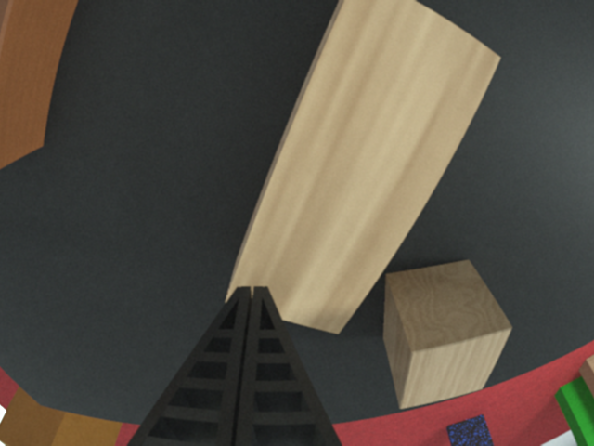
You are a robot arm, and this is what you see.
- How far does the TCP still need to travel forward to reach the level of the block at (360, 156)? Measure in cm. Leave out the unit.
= 0.5
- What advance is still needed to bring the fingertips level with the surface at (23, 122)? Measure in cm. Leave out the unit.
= 2.0
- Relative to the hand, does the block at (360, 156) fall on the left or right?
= right
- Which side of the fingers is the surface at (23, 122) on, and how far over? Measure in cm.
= 8.3 left
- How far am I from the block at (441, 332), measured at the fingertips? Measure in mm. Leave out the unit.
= 62
